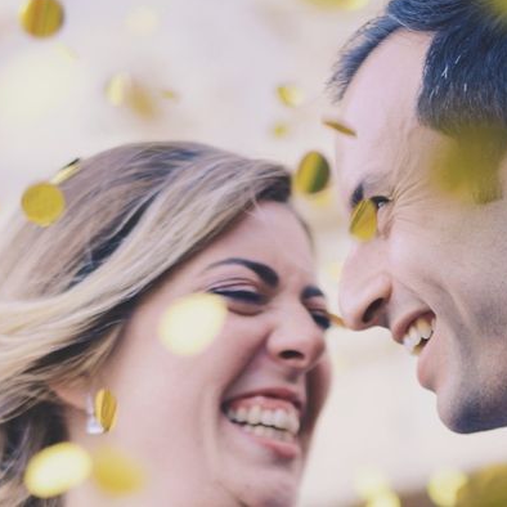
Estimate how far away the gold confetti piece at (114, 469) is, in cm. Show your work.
Edges: (90, 477), (143, 477)
Physical size ~ 6.5 cm
Size in pixels = 143 - 90 = 53 px
Focal length ~ 1270 px
Depth = focal length * physical size / size in pixels = 1270 * 6.5 / 53 = 155.8 cm
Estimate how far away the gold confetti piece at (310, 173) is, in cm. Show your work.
Edges: (312, 150), (312, 195)
Physical size ~ 6.0 cm
Size in pixels = 195 - 150 = 45 px
Depth = focal length * physical size / size in pixels = 1270 * 6.0 / 45 = 169.3 cm
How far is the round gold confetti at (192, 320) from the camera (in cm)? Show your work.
Edges: (159, 322), (225, 322)
Physical size ~ 8.2 cm
Size in pixels = 225 - 159 = 66 px
Depth = focal length * physical size / size in pixels = 1270 * 8.2 / 66 = 157.8 cm
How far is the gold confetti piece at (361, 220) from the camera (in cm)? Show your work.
Edges: (363, 200), (363, 241)
Physical size ~ 4.4 cm
Size in pixels = 241 - 200 = 41 px
Depth = focal length * physical size / size in pixels = 1270 * 4.4 / 41 = 136.3 cm
